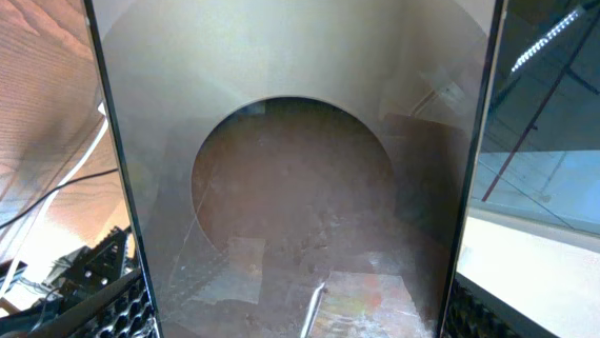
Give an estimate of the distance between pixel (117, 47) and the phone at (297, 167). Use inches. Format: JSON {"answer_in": 1.7}
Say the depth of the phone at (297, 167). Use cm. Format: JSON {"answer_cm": 7.5}
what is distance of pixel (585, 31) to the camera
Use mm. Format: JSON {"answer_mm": 1856}
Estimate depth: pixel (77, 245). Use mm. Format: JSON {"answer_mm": 875}
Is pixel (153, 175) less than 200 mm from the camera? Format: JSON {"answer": true}
